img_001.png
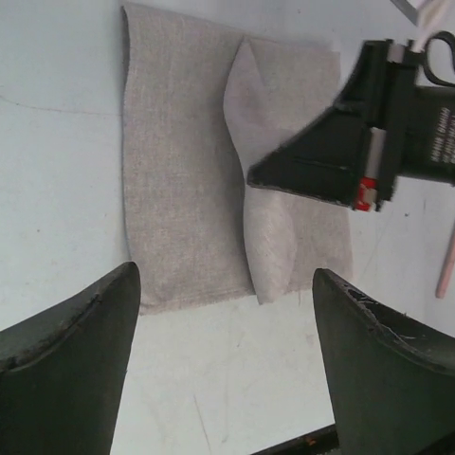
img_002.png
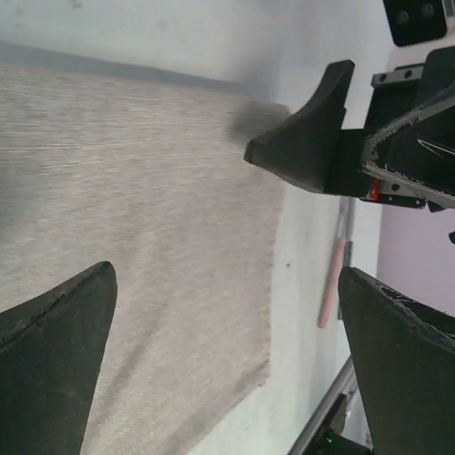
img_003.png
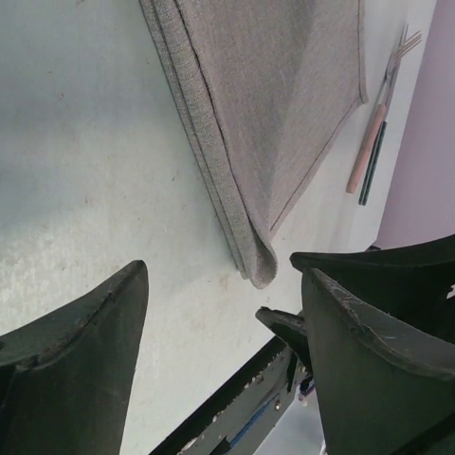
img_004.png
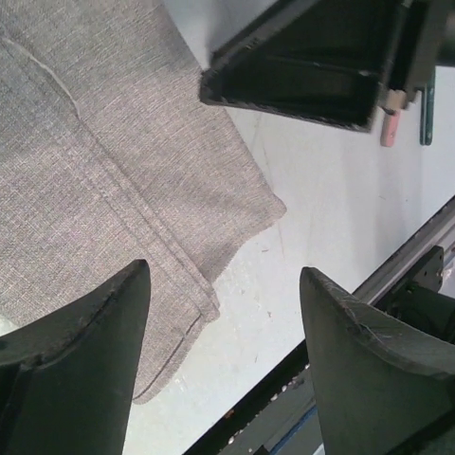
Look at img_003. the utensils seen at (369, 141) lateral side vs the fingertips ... right
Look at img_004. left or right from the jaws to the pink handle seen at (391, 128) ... right
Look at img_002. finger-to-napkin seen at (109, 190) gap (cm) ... 8.7
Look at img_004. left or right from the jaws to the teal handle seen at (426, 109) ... right
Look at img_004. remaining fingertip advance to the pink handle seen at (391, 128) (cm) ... 24.1
